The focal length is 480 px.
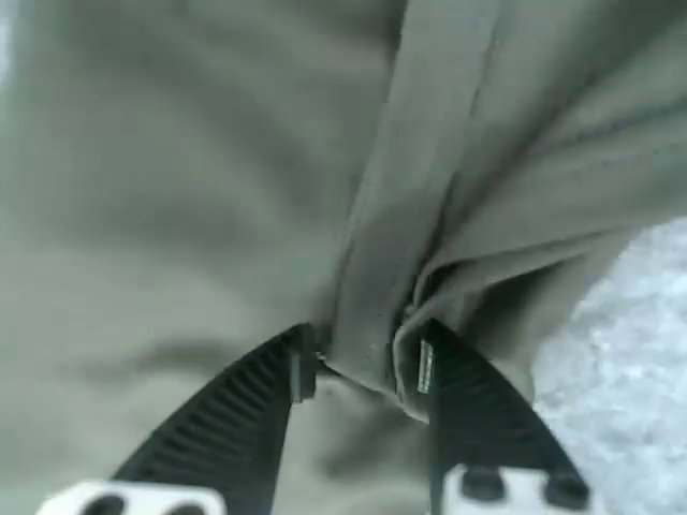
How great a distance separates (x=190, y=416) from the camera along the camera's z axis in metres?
0.094

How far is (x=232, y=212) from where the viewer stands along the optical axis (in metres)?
0.117

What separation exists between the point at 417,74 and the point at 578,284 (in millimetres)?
64

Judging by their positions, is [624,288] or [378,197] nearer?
[378,197]

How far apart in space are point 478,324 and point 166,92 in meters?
0.094

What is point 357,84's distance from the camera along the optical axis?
0.106m

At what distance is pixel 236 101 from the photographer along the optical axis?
0.108 m

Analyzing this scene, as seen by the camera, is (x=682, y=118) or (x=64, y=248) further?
(x=64, y=248)

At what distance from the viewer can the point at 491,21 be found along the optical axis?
0.309 feet

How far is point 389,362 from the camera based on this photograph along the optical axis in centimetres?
12.8

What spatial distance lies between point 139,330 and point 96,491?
2.38 inches

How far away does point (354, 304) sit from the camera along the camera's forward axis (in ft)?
0.406

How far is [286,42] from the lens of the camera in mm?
103

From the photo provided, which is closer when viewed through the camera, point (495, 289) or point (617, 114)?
point (617, 114)

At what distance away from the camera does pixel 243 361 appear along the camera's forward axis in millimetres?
112

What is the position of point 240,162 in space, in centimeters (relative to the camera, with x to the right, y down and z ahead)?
(-2.4, -2.2, 11.3)

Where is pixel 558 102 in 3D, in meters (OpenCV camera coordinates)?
(0.046, -0.033, 0.103)

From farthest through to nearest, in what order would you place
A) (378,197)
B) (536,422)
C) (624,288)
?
(624,288), (378,197), (536,422)

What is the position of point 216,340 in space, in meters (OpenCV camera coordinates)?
(-0.034, 0.022, 0.131)

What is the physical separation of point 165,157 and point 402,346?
7.2 centimetres

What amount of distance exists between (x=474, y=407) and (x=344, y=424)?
5.5 centimetres

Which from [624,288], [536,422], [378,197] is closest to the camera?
[536,422]
